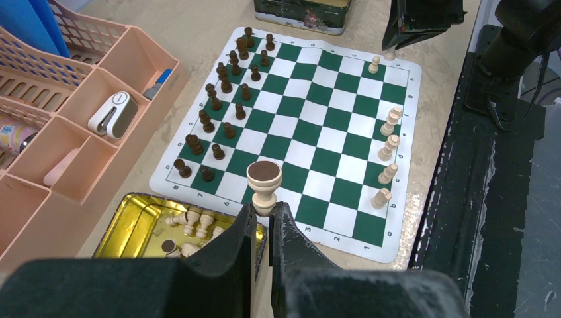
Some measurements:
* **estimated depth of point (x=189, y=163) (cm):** 39.8
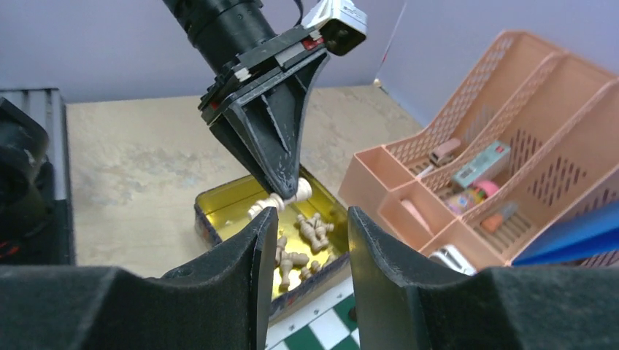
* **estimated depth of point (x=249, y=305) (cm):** 8.4
